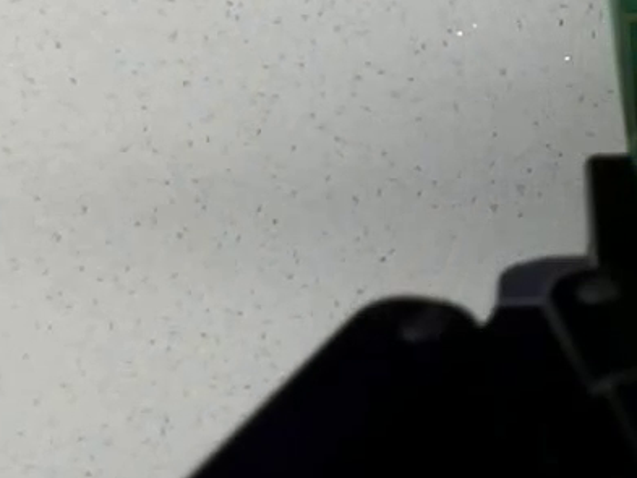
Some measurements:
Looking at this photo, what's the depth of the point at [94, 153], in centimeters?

The point at [94, 153] sits about 56.2 centimeters away.

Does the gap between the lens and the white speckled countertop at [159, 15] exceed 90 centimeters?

no

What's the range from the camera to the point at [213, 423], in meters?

Roughly 0.603 meters from the viewpoint.

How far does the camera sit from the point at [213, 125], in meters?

The depth is 0.541 meters.

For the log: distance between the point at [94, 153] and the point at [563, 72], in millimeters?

The distance is about 216 millimeters.

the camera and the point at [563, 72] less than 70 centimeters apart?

yes

